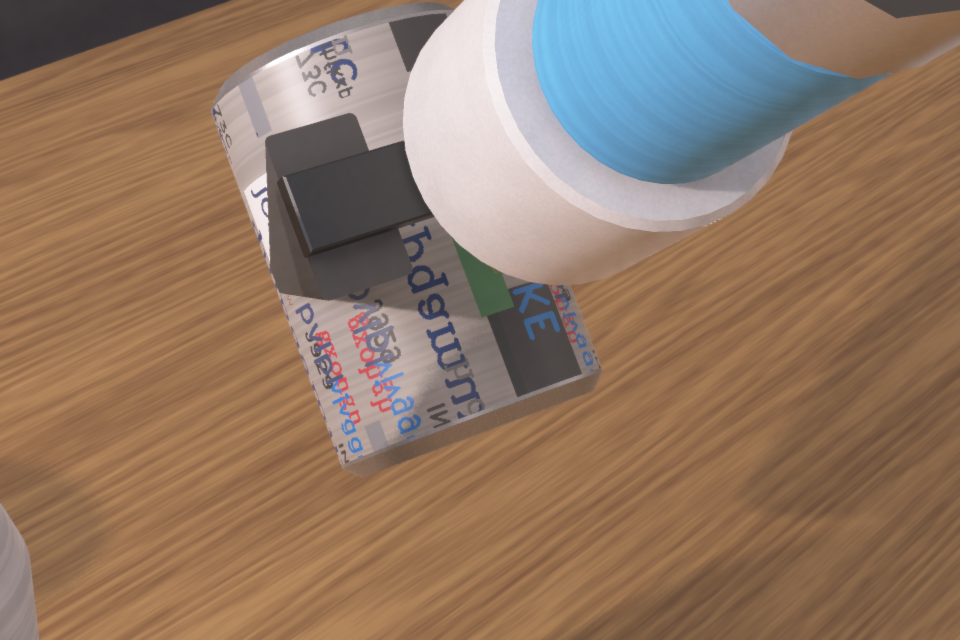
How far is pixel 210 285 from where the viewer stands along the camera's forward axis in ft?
2.43

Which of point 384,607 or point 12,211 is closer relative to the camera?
point 384,607

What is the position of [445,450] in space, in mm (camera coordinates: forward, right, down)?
(649, -12, 46)

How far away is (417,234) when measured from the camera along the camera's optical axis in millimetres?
456

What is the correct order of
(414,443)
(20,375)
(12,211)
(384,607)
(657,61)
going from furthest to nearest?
(12,211) → (20,375) → (384,607) → (414,443) → (657,61)

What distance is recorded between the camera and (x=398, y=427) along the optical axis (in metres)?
0.46

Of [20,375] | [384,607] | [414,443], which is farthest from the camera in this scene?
[20,375]

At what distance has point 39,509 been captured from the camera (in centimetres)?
61.1

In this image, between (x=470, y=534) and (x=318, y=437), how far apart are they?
76mm

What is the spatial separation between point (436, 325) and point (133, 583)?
0.18 metres

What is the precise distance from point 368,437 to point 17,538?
11.5 centimetres

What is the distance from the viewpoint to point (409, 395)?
17.95 inches

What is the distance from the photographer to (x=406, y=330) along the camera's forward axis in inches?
17.93

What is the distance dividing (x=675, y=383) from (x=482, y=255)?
0.32 meters

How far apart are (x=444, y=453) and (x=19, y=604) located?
0.972ft

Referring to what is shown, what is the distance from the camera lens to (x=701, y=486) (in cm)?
63.5

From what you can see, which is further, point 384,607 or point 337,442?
point 384,607

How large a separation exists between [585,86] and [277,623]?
0.945ft

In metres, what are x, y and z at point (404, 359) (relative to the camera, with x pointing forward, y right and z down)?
(0.456, -0.019, 0.010)

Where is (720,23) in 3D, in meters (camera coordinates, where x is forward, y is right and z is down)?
(0.284, 0.037, -0.046)

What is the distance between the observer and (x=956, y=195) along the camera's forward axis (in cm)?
83.4

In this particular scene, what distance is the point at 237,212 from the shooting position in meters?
0.80

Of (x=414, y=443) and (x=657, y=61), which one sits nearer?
(x=657, y=61)
